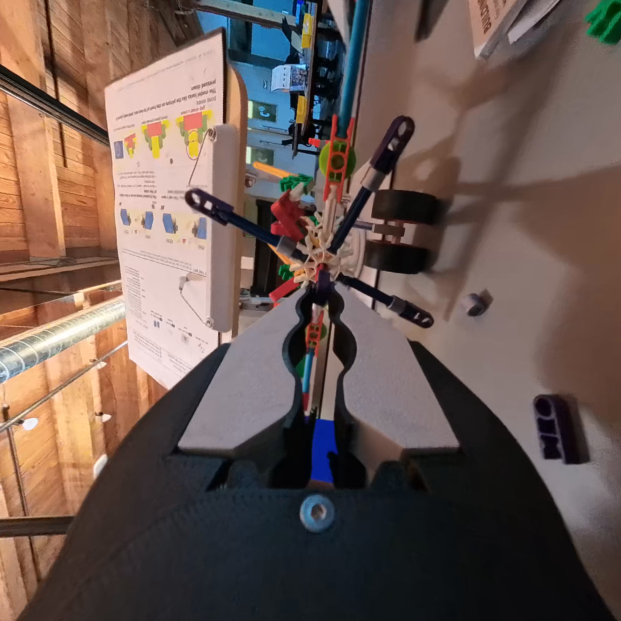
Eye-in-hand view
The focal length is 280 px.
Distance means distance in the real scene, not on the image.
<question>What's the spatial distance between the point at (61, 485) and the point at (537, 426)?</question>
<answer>roughly 5308 millimeters</answer>
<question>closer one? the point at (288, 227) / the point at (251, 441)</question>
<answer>I'd say the point at (251, 441).</answer>
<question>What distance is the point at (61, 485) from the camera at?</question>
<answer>3676 millimeters.</answer>
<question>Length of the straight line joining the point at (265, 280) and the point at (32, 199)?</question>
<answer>Around 3131 millimeters, point to point.</answer>
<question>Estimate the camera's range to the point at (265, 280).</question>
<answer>Around 1321 millimeters.</answer>
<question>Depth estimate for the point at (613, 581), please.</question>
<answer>I'd say 82 millimeters.</answer>
